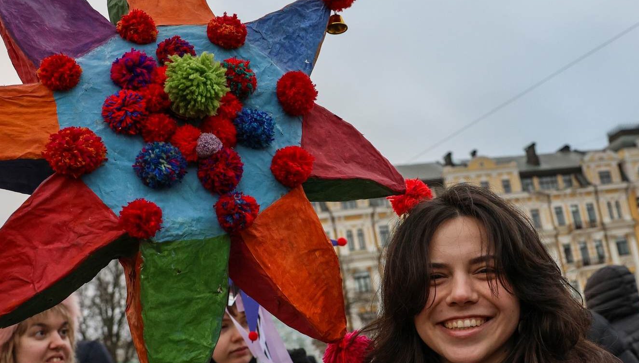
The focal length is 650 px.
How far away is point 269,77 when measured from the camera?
6.08ft

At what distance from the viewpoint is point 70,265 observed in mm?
1461

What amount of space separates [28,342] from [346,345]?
1.36 meters

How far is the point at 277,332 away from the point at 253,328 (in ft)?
0.31

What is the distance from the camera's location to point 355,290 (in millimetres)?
37261

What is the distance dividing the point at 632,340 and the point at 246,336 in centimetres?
234

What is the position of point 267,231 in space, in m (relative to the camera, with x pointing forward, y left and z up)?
(1.66, 0.13, -0.13)

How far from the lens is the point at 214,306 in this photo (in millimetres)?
1571

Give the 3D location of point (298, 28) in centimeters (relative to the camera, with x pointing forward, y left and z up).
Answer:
(196, 6, 45)

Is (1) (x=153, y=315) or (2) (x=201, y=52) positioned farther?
(2) (x=201, y=52)

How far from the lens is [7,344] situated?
251 cm

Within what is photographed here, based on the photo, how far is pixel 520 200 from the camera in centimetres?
4164

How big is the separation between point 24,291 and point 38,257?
0.26 feet

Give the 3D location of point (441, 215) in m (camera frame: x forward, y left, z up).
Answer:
(1.69, -0.32, -0.09)

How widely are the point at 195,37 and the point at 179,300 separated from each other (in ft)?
2.38

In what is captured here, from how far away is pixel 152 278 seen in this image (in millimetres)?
1526

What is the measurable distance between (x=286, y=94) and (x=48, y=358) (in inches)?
60.1

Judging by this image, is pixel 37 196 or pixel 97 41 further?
pixel 97 41

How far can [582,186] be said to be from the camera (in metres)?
44.2

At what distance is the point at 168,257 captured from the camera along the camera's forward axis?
153 centimetres

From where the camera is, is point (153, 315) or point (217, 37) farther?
point (217, 37)
